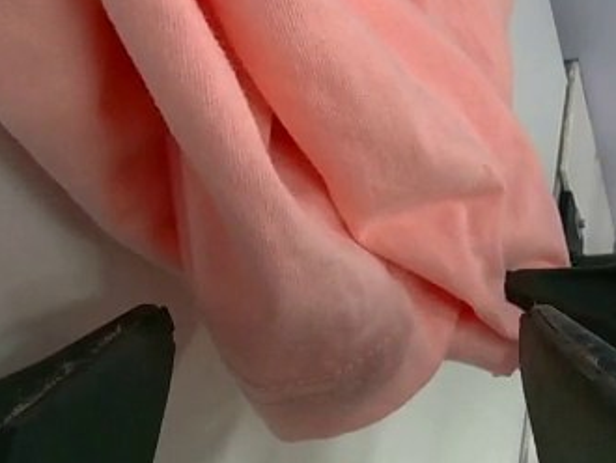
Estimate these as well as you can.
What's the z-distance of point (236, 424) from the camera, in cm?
19.7 cm
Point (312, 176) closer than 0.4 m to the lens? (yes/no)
Yes
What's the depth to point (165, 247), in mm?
156 mm
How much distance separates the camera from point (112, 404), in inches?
4.7 in
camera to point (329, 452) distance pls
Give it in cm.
24.1 cm
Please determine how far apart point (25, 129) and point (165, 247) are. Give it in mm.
36 mm
